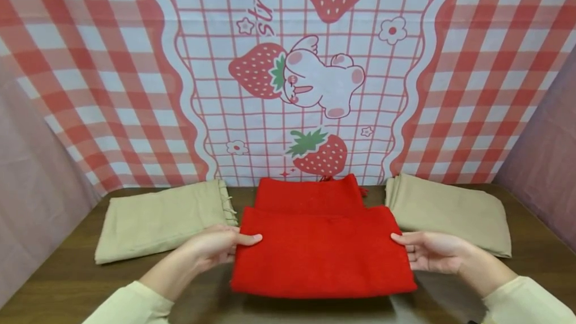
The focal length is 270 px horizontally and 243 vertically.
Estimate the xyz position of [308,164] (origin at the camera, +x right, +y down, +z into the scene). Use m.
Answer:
(0.049, 0.007, 0.656)

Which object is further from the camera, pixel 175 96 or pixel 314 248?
pixel 175 96

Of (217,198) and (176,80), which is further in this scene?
(217,198)

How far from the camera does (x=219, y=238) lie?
373mm

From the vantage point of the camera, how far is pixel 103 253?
0.490 m

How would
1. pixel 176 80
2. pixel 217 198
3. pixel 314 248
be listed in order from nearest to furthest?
pixel 314 248
pixel 176 80
pixel 217 198

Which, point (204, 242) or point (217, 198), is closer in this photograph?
point (204, 242)

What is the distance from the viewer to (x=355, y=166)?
0.666 metres

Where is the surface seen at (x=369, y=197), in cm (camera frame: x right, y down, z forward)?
(20.3, 9.7, 67.1)

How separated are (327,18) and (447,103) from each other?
0.307m

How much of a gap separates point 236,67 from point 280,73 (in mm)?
79

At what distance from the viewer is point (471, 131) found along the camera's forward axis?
0.603 m

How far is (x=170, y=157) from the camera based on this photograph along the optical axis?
2.107 feet

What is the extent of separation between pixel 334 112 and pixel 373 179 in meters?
0.232

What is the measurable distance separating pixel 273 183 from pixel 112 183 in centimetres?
39.0

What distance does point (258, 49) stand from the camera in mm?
489

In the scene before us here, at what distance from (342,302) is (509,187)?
0.558 m

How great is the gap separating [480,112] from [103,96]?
0.760 metres

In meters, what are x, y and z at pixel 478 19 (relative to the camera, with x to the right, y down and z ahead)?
(0.326, -0.270, 0.469)

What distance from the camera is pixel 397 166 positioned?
25.99 inches

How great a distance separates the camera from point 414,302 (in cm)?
42.4

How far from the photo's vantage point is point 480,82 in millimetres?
537

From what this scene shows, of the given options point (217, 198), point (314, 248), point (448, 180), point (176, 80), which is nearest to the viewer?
point (314, 248)
